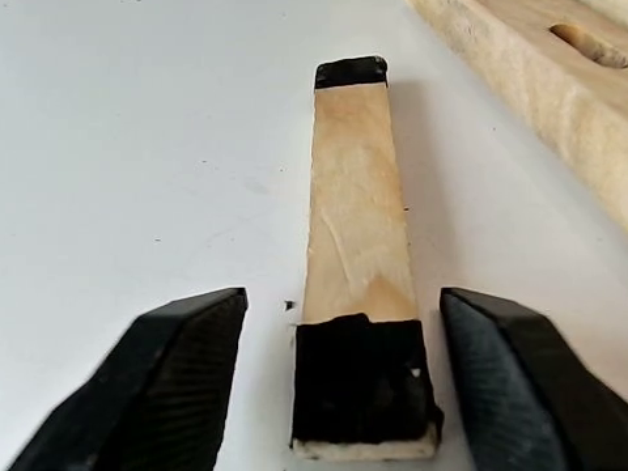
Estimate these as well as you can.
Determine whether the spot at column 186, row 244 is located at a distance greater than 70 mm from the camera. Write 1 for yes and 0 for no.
1
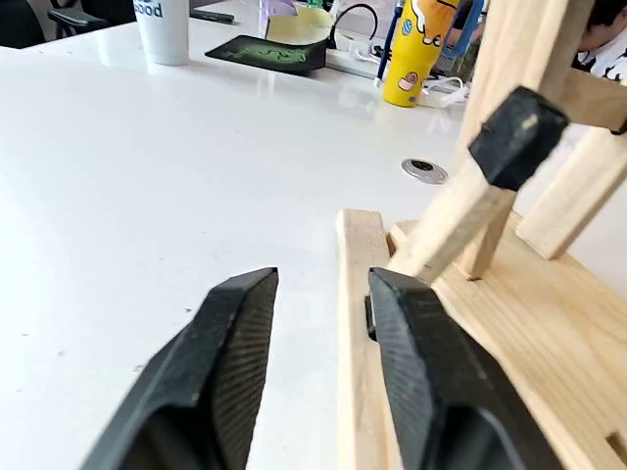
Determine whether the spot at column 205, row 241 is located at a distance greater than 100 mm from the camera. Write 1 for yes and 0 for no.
1
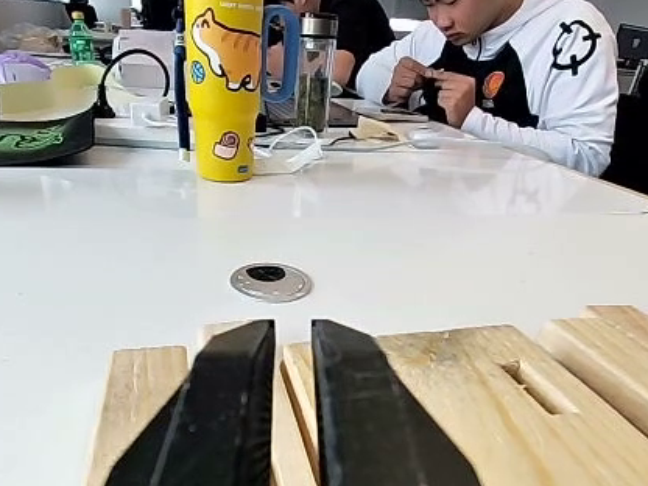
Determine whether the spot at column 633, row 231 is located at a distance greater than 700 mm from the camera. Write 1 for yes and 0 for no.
0
